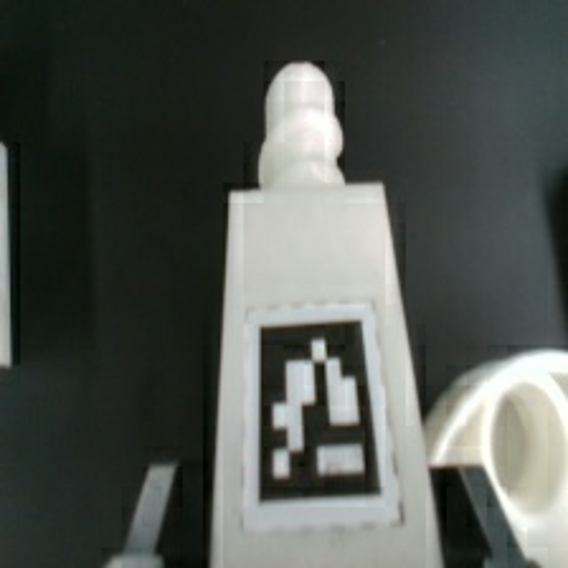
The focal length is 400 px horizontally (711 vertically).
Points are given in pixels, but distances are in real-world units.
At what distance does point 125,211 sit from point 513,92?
18.4cm

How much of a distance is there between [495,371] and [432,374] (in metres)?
0.029

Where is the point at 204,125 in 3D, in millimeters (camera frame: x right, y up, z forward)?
(-41, 42, 194)

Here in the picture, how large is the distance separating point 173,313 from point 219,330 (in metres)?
0.022

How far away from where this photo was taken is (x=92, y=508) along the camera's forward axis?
176 mm

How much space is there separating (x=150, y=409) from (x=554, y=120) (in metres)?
0.197

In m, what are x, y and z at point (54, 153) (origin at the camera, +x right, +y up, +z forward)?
(-0.114, 0.035, 0.197)

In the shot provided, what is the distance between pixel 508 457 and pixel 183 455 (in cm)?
13.5

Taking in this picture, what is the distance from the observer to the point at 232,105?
0.637 feet

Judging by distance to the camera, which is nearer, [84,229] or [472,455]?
[472,455]

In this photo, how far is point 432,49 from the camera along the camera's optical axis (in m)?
0.191

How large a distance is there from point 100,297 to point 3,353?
46mm

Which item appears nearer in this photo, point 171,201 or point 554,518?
point 554,518

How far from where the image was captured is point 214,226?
0.188 metres

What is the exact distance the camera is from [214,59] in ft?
0.649

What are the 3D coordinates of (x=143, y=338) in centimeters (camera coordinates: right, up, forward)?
(-6.6, -1.5, 18.4)

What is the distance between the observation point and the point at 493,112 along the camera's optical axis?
0.608 ft

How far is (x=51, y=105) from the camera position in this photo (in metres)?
0.200

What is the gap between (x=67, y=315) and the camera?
187 mm

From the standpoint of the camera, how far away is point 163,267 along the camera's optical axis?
18.7cm

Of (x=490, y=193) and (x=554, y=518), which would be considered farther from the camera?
(x=490, y=193)
